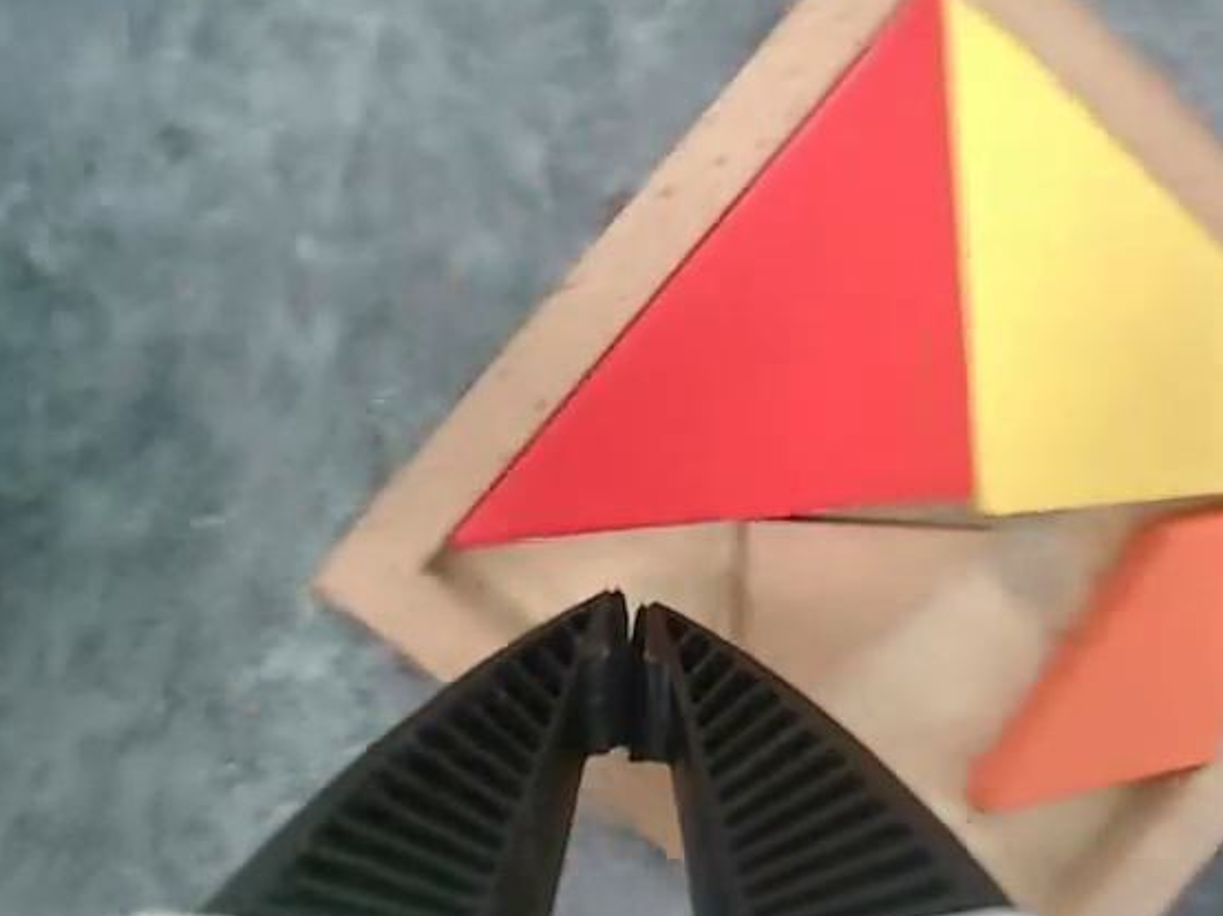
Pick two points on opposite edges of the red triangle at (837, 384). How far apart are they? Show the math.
True size ~ 5.0 cm
Edge pixels: (690, 259), (967, 495)
Size in pixels = sqrt((967 - 690)**2 + (495 - 259)**2) = 364 px
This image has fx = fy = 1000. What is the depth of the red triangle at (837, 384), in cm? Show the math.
Depth = focal length * true size / size in pixels = 1000 * 5.0 / 364 = 13.7 cm
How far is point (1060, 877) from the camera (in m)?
0.150
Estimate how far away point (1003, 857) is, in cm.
14.9
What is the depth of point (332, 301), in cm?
13.6
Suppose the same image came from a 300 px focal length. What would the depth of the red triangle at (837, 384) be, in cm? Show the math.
Depth = focal length * true size / size in pixels = 300 * 5.0 / 364 = 4.1 cm
